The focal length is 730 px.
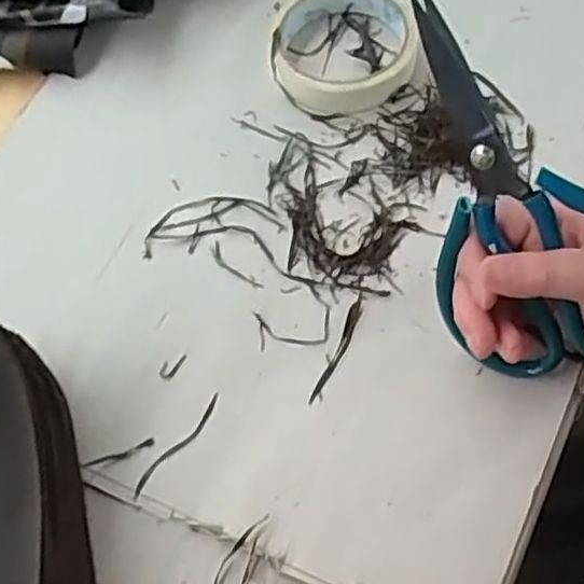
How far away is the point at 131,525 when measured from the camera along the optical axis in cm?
35.2

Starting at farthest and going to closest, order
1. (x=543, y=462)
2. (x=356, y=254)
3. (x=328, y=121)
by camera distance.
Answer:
1. (x=328, y=121)
2. (x=356, y=254)
3. (x=543, y=462)

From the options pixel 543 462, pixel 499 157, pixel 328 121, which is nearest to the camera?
pixel 499 157

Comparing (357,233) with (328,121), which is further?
(328,121)

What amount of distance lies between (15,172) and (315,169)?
178 millimetres

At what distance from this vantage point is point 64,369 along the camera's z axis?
39.2 centimetres

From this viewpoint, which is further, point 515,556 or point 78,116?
point 78,116

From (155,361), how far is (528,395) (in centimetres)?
19.5

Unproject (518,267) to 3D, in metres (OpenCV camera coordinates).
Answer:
(0.095, -0.010, 0.303)

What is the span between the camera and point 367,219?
41.9 cm

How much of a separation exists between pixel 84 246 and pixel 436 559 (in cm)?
25.8

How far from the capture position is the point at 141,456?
0.367m

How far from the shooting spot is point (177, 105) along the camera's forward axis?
0.467 meters

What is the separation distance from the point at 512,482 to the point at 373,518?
0.070m

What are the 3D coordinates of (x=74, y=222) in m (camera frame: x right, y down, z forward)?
(-0.123, -0.038, 0.439)

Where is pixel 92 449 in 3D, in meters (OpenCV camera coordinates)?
(-0.099, 0.080, 0.370)

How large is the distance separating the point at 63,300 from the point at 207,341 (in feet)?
0.274

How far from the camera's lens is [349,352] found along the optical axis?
0.381 m

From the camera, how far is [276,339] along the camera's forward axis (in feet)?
1.278

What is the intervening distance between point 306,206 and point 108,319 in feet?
0.415

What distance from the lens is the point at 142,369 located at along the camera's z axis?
0.389m

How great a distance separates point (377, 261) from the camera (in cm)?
40.4

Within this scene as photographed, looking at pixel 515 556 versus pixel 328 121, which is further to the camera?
pixel 328 121
